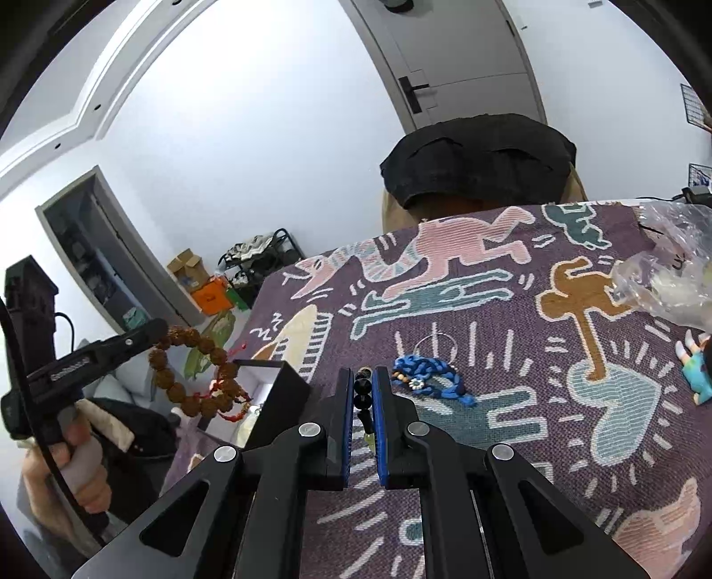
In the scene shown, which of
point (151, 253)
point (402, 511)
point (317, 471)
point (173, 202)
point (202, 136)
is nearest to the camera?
point (317, 471)

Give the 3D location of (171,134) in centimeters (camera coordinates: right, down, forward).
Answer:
(-144.5, -131.4, 141.1)

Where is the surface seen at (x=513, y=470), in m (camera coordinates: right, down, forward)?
(0.041, 0.044, 0.056)

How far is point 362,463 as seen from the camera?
234mm

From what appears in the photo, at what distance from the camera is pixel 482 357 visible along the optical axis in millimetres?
268

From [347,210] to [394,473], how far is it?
6.015 feet

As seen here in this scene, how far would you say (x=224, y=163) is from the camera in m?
1.590

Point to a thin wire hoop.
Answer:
(433, 350)

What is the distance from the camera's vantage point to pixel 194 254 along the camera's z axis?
2218 mm

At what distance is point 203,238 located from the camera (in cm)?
206.2

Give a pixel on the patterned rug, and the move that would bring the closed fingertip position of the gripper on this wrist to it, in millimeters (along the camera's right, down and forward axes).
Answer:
(512,401), offset (141, 52, 89)

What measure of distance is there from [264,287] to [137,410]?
34.96 inches

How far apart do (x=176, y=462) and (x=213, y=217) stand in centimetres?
208.9

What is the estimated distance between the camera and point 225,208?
6.055 feet

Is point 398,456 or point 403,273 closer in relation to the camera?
point 398,456

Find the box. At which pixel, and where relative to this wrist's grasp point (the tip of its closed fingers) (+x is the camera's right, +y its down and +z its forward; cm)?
[277, 385], offset (-9.2, 5.0, 15.2)

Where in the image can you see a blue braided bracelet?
(433, 382)

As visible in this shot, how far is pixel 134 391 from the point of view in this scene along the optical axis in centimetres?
117.0

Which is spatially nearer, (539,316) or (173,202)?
(539,316)

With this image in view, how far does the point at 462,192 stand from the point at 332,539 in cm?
66.0

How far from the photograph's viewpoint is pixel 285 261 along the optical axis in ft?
6.178
